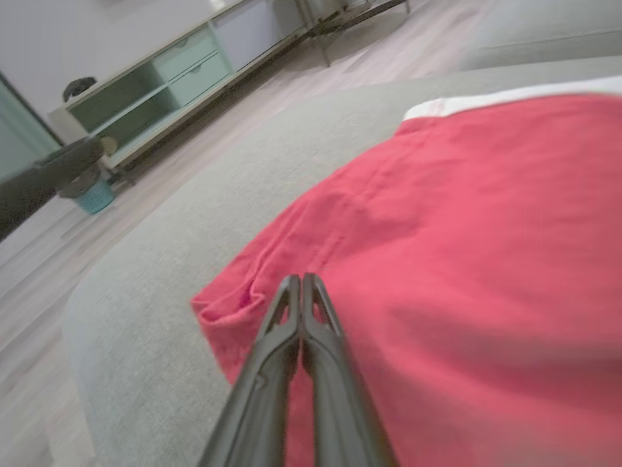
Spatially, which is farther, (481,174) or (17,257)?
(17,257)

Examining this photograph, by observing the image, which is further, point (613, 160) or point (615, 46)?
point (615, 46)

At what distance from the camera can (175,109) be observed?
203.0cm

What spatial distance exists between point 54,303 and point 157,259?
129.2 centimetres

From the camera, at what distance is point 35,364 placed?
0.953m

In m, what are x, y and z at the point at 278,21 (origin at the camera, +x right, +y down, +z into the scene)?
(-0.227, -1.487, 2.334)

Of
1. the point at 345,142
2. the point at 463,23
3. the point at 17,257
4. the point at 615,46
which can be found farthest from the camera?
the point at 17,257

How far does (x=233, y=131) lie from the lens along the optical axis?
1.811 m

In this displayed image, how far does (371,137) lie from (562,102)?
196 millimetres

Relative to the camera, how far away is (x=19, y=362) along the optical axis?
1.010 meters

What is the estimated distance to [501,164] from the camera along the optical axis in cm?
10.6

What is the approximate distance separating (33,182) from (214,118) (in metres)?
2.289

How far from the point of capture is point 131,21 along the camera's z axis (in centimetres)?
200.3

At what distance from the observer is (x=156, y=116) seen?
2002 mm

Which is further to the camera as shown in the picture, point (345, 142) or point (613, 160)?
point (345, 142)

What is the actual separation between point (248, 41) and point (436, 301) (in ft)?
8.318

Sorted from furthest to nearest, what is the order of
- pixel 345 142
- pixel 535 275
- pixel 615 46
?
pixel 615 46 > pixel 345 142 > pixel 535 275

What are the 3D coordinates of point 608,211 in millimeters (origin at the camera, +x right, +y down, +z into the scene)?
(74, -6, 81)

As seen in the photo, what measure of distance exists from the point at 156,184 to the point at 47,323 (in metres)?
0.863

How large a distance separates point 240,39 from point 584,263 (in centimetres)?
250.7

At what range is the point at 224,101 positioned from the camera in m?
2.464

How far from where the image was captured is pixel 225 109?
2.266 m

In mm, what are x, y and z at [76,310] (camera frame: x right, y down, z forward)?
(-256, 83, 329)
